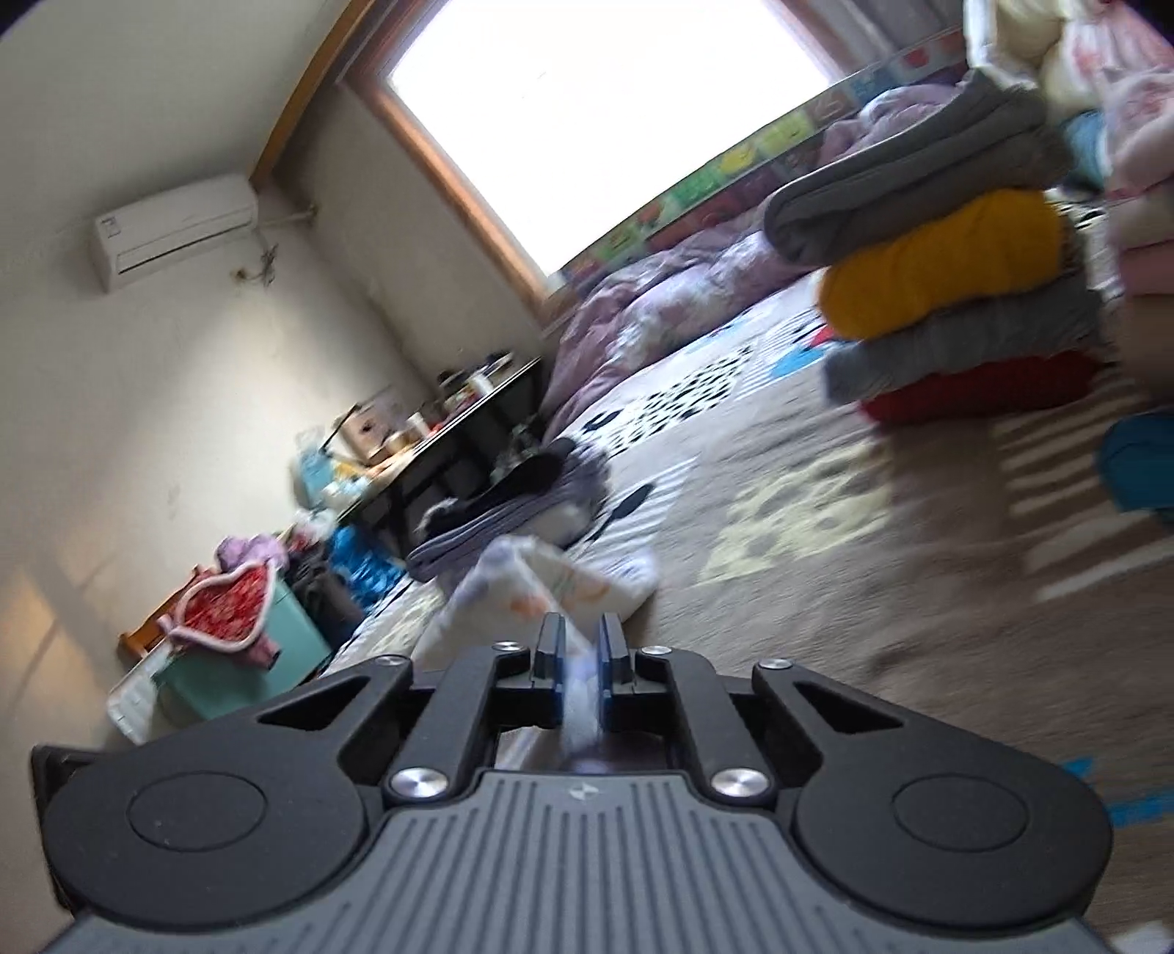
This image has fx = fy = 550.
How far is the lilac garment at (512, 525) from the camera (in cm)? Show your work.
Actual span: about 26.1 cm
Edges: (427, 580), (607, 465)
Span in pixels = sqrt((607 - 427)^2 + (580 - 465)^2) = 214 px
Depth = focal length * actual span / span in pixels = 550 * 26.1 / 214 = 67.1 cm
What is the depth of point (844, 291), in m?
0.316
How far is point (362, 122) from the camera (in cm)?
183.3
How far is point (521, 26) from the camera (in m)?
1.450
